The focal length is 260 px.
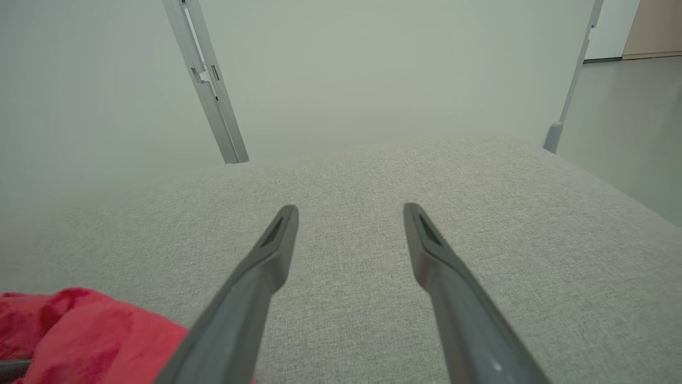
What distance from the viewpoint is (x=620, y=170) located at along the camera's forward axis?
1289 mm

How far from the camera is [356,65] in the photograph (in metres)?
0.668

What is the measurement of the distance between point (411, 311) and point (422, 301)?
0.53 inches

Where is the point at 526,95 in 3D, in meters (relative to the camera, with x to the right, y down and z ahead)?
(0.546, -0.281, 0.744)

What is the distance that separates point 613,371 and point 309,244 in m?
0.239

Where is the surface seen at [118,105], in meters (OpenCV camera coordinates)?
(-0.571, -0.225, 0.668)

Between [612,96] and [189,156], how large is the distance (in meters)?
3.181

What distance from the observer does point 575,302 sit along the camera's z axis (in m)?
0.192

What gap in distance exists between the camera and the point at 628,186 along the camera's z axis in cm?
117.2

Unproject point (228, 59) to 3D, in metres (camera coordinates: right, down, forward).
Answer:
(-0.266, -0.324, 0.637)

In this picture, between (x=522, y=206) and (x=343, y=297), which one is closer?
(x=343, y=297)

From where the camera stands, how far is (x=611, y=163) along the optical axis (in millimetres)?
1342

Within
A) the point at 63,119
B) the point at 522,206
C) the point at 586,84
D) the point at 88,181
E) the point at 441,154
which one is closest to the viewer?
the point at 522,206

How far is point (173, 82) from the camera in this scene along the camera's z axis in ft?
2.145

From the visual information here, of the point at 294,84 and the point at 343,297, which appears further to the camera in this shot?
the point at 294,84

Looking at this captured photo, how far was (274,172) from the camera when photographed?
0.406 m

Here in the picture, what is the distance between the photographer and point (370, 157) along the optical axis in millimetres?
420

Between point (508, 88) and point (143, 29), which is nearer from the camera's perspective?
point (143, 29)

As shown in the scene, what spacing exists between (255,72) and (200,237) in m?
0.513

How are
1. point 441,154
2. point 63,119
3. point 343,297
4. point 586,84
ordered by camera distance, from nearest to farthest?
point 343,297 → point 441,154 → point 63,119 → point 586,84

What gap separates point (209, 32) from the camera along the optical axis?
1.975 feet

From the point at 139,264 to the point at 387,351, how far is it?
0.832 ft

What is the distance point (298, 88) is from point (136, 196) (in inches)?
17.76
